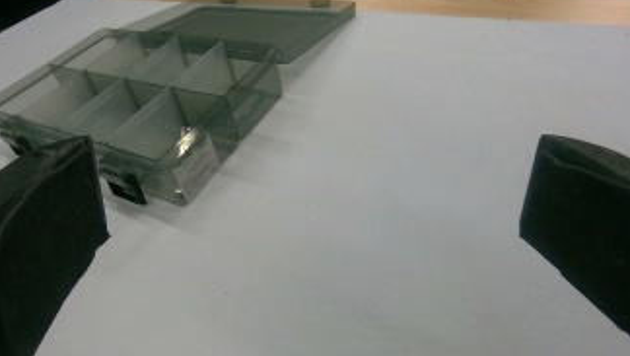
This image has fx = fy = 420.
In the actual world, the spot at [395, 61] is how far from the box at [152, 94]? Answer in centimetres. Reply in plain English. The vector from the spot at [395, 61] to the box at [152, 94] has a length of 18.8 cm.
depth from camera for the box at [152, 94]
Answer in centimetres. Reply in plain English. From the viewpoint of this photo, the box at [152, 94] is 29.3 cm away.
distance from camera to the spot at [244, 39]? Answer in centimetres. Reply in plain English. The range from the camera to the spot at [244, 39] is 39.9 cm.
Judging from the image, how far is the spot at [253, 154] from the spot at [142, 251]? Answer in centimetres. Reply in plain English. The spot at [142, 251] lies at a distance from the spot at [253, 154] of about 9.3 cm.
I want the one farther from the camera, the spot at [47, 176] or the spot at [253, 154]. Reply in plain English. Seen from the camera, of the spot at [47, 176] and the spot at [253, 154] the further one is the spot at [253, 154].
Distance of the spot at [603, 47] from camera < 10 cm? True or false? false
Quick one: depth of the spot at [395, 61]? Answer in centimetres. Reply in plain English. Measured from the camera, the spot at [395, 61] is 33.6 cm away.
